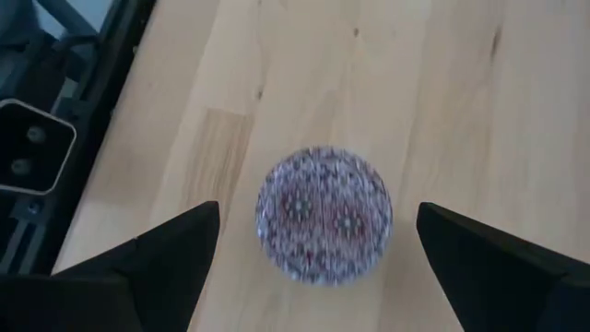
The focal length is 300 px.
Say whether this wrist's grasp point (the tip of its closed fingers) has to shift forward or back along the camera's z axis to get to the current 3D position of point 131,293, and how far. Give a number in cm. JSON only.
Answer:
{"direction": "back", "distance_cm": 5.1}

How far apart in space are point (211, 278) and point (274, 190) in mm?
72

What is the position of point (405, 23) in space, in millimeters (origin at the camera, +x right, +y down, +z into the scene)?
(74, -92, 196)

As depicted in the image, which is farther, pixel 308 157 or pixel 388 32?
pixel 388 32

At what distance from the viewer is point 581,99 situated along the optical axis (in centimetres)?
17.7

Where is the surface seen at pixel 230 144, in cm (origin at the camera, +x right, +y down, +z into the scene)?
(-3.9, -1.2, 18.5)

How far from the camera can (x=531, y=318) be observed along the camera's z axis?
0.204 feet

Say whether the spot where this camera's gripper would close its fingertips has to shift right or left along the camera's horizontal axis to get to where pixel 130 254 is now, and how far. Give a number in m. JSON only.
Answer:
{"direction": "left", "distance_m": 0.047}

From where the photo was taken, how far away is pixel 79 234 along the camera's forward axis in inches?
7.04

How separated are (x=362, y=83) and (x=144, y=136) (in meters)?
0.14

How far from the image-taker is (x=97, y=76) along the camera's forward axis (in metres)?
0.20

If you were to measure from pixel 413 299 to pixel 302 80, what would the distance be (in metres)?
0.14

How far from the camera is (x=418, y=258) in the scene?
0.16 m

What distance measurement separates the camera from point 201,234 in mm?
90

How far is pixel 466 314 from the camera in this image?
81 millimetres

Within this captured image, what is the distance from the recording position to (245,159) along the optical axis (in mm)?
183

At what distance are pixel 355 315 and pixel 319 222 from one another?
66mm

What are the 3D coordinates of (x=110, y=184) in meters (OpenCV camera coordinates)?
(-0.114, 0.013, 0.185)

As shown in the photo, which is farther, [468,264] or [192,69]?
[192,69]

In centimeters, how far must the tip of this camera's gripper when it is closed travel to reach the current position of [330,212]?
2.3

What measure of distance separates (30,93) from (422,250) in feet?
0.74

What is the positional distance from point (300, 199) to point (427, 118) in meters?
0.10

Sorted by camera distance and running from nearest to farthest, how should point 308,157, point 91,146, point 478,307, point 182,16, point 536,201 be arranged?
point 478,307 → point 308,157 → point 536,201 → point 91,146 → point 182,16

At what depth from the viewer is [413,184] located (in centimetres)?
17.2

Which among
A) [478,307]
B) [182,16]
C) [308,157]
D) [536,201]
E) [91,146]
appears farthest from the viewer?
[182,16]

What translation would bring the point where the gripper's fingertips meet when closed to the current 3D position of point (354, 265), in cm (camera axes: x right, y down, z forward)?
(1.6, 2.5, 1.9)
